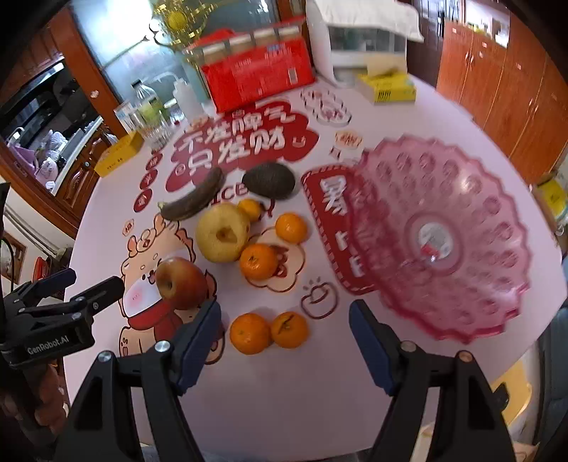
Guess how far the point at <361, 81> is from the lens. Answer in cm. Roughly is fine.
40 centimeters

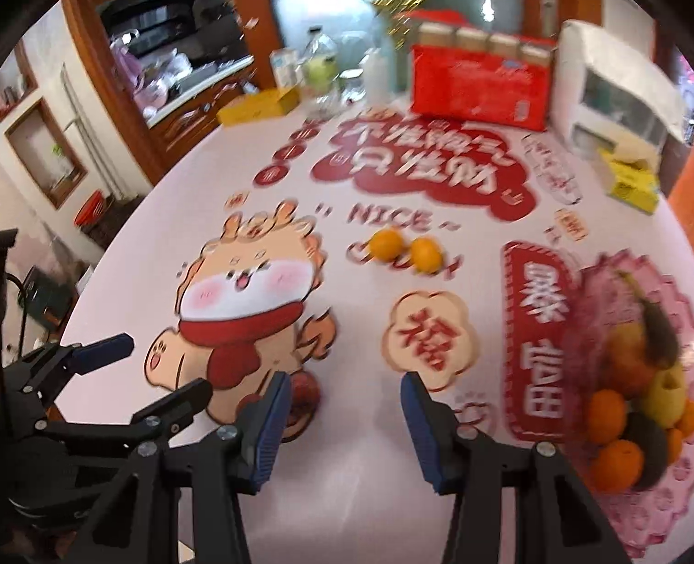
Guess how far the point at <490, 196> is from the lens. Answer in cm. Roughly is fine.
32 centimeters

